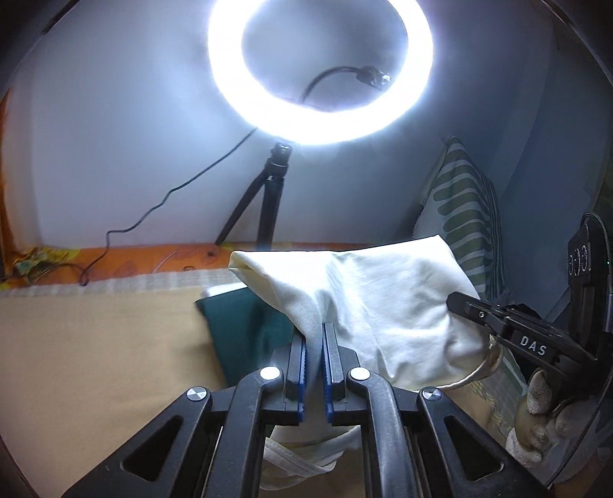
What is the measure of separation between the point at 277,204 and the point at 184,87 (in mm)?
212

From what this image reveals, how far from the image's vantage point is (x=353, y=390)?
7.2 cm

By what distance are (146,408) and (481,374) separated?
30.8 centimetres

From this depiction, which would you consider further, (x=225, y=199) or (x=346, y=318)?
(x=225, y=199)

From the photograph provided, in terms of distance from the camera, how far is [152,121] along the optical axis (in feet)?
0.677

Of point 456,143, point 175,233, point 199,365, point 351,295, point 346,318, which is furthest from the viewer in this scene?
point 456,143

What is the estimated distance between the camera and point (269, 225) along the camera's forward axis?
31.3cm

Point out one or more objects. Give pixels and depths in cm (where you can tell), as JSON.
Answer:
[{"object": "tan bed sheet", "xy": [95, 345]}, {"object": "small cream-white garment", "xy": [383, 298], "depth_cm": 18.4}, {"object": "dark green folded cloth", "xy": [245, 326], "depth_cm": 21.1}]

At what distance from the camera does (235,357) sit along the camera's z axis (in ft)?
0.615

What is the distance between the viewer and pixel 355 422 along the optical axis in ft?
0.211

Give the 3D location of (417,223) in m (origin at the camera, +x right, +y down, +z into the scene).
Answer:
(0.307, -0.120, 0.616)

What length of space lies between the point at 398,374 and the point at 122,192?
15.09 inches

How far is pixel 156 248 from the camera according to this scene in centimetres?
31.9

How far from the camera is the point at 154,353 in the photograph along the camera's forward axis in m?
0.191

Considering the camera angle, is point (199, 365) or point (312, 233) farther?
point (312, 233)

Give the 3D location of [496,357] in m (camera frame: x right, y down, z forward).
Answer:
(0.183, 0.089, 0.164)

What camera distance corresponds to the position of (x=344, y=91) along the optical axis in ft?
0.815

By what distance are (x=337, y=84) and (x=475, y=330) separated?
1.066ft
